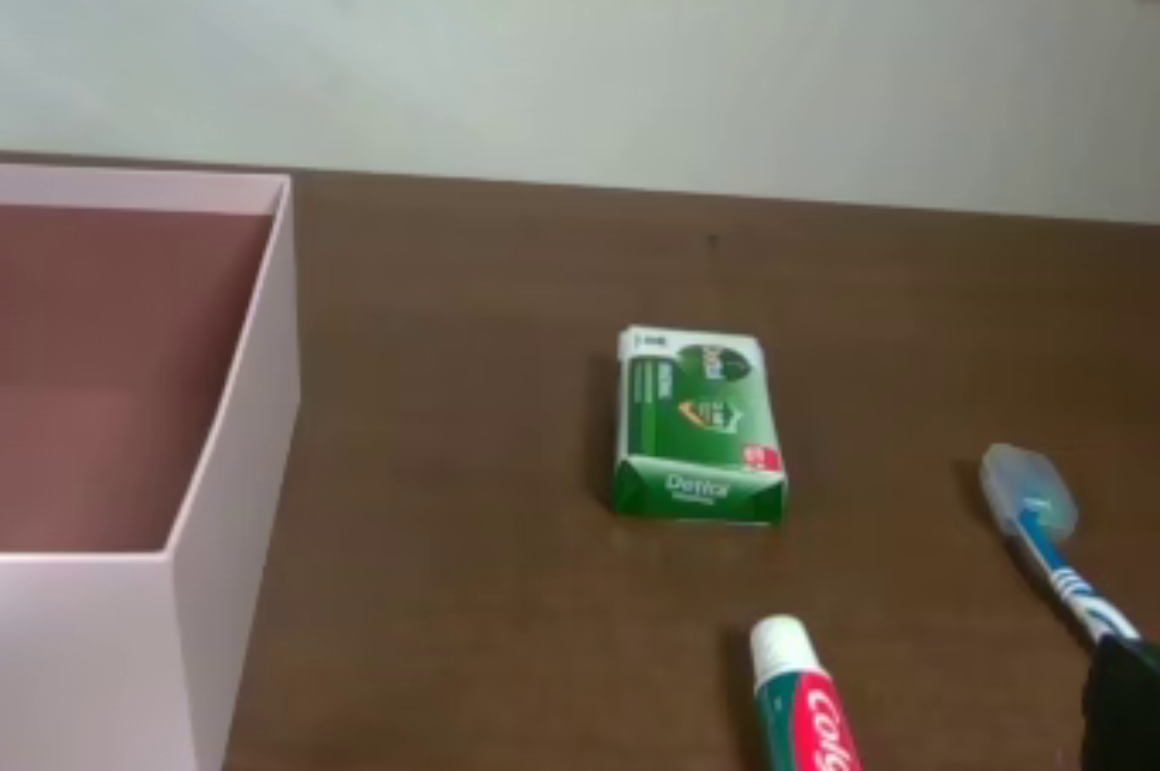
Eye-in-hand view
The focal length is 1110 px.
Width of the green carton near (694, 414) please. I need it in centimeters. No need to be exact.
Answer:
5 cm.
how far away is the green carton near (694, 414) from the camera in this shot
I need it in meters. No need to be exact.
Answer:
0.39 m.
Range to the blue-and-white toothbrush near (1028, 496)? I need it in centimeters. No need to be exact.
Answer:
38 cm.
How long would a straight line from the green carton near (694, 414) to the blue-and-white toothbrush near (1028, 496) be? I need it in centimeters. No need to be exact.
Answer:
12 cm.
